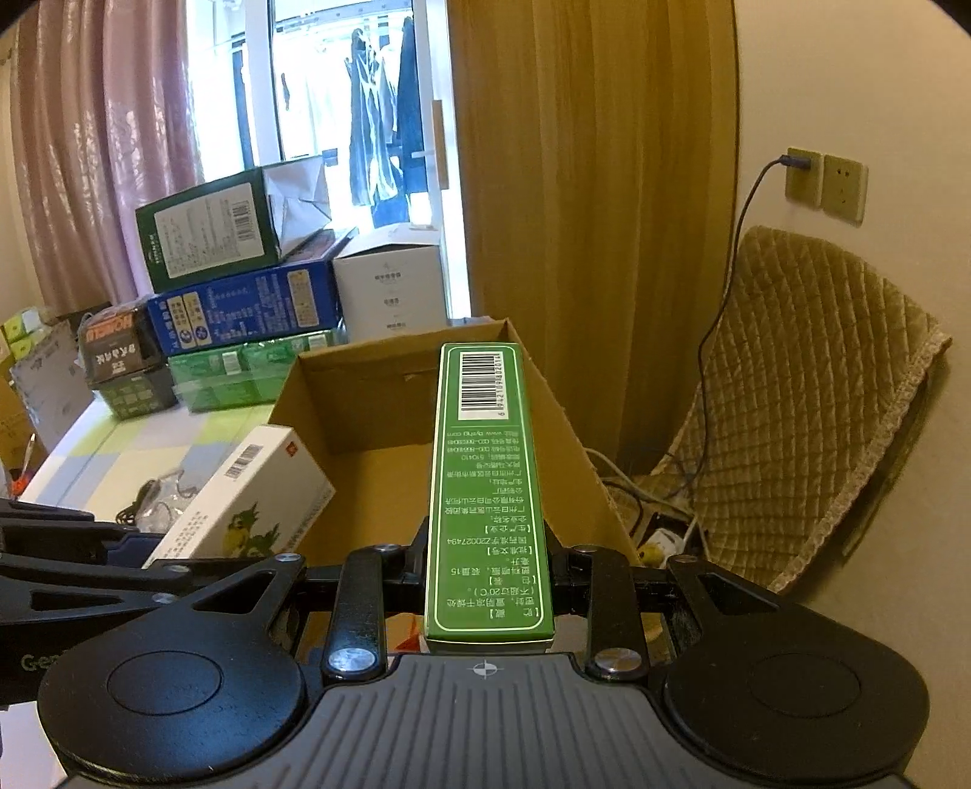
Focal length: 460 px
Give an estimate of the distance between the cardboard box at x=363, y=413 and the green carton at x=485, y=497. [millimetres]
About 371 mm apart.
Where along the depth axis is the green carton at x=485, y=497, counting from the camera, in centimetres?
It's roughly 10.9 cm from the lens.
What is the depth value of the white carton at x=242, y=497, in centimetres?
14.7 cm.
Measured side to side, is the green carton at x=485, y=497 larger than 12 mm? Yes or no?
yes
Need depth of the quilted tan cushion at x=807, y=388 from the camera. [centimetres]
Estimated at 51.4 cm.
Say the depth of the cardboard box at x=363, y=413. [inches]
It's about 18.0 in away.
